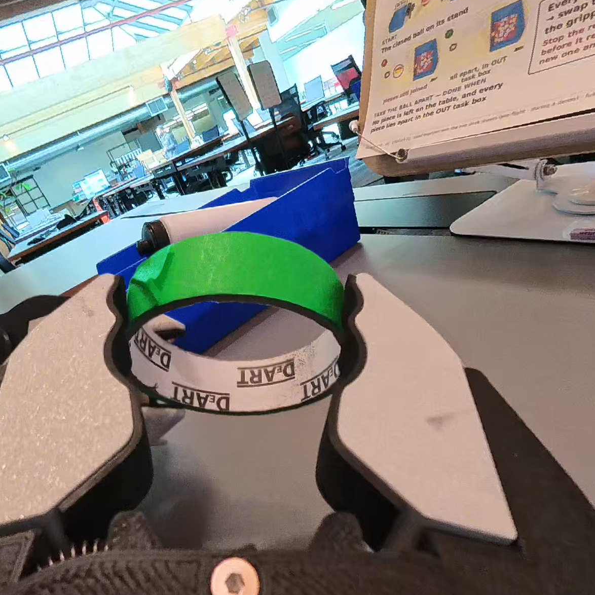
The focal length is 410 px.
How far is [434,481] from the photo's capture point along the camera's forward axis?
0.07 m

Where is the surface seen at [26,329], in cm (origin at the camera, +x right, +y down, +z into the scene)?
(-14.5, 1.7, 19.6)

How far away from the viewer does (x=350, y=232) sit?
1.688 feet

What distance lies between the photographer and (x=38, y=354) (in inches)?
3.25

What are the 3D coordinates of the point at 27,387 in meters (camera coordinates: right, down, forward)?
(-0.055, 0.018, 0.075)

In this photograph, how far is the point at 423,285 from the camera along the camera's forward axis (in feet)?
1.25

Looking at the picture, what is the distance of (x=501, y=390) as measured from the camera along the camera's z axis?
0.819 feet

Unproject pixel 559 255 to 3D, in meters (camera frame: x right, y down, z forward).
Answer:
(0.197, -0.032, 0.356)

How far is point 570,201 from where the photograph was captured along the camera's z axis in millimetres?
407

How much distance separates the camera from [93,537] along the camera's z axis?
0.209 ft

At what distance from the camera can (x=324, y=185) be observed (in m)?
0.47

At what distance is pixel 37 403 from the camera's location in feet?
0.23
